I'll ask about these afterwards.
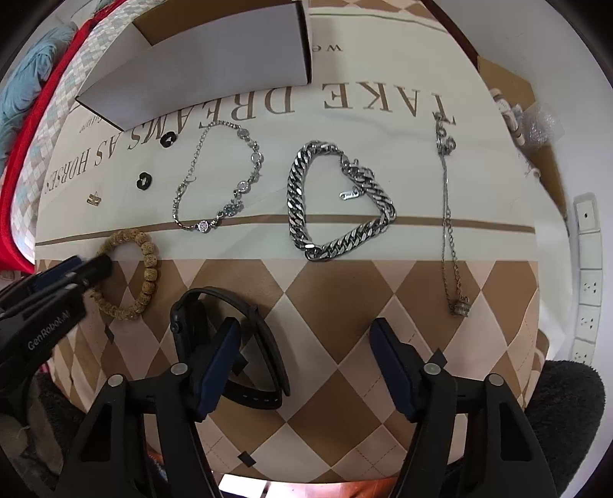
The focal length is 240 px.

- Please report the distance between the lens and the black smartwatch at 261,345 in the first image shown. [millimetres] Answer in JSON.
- {"estimate_mm": 114}
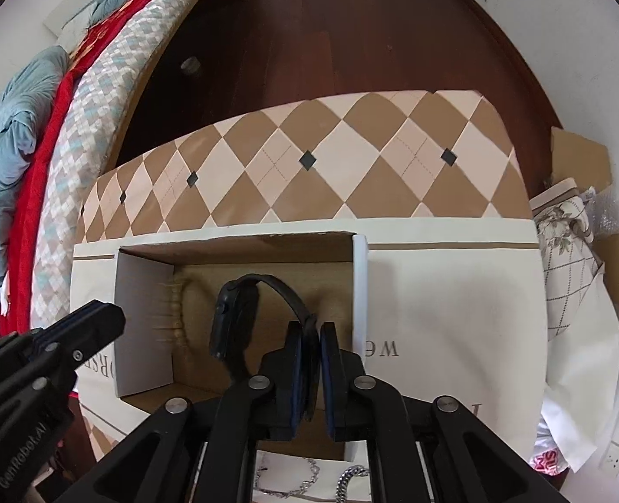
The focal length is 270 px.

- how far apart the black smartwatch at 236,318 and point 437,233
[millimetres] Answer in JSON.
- {"estimate_mm": 153}
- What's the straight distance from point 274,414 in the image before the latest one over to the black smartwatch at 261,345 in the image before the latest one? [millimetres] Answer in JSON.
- {"estimate_mm": 54}
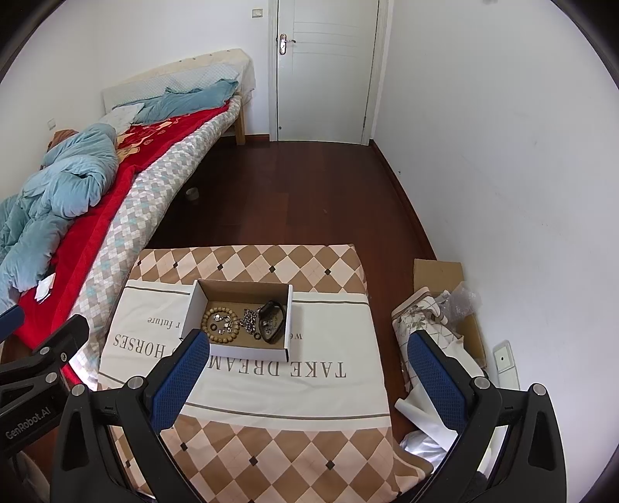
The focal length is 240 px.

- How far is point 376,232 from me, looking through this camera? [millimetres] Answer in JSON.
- {"estimate_mm": 1280}
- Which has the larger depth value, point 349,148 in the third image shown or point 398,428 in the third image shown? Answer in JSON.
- {"estimate": "point 349,148 in the third image shown"}
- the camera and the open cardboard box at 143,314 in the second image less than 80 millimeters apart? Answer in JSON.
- {"estimate": false}
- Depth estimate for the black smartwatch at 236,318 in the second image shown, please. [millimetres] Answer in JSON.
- {"estimate_mm": 113}
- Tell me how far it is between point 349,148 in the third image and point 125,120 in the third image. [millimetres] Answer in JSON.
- {"estimate_mm": 2058}
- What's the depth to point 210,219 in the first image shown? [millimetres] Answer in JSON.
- {"estimate_mm": 134}
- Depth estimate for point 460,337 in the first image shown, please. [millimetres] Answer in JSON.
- {"estimate_mm": 116}
